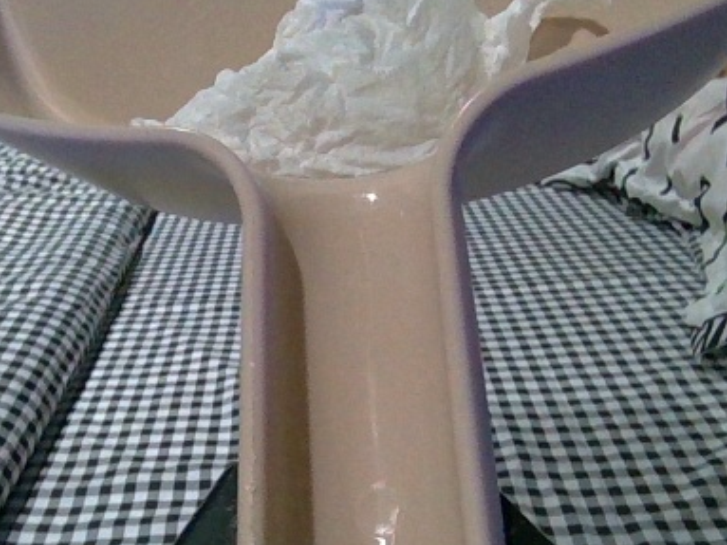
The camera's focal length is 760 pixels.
Q: Is distance camera to the trash at (363,63) smaller than 85mm?
A: No.
Q: When you look at this photo, can you tell me which of the two, point (242,27) or point (57,251), is positioned farther away from the camera that took it?
A: point (57,251)
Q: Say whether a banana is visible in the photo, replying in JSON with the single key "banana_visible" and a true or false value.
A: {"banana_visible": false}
Q: the depth at point (329,506)? Answer in millimeters. Digits only.
A: 88
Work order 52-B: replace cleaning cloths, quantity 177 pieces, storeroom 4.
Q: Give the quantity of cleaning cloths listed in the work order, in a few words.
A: 177 pieces
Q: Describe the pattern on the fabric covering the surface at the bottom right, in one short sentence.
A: It has a small black and white checkered pattern.
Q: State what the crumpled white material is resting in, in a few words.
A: the beige-pink scoop
